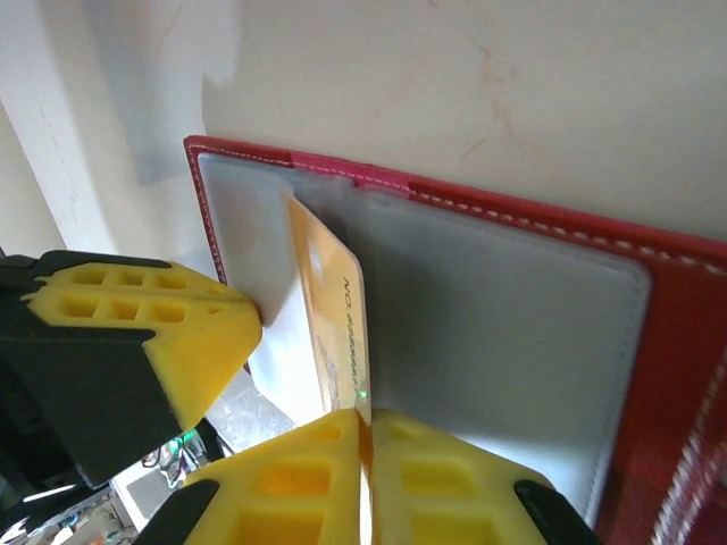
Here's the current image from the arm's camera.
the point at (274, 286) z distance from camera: 13.9 cm
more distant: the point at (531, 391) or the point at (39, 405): the point at (39, 405)
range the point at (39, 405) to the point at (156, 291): 4.3 cm
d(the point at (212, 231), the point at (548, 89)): 12.8 cm
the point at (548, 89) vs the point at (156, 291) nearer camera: the point at (548, 89)
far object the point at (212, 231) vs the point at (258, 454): the point at (212, 231)
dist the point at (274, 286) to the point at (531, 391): 8.2 cm
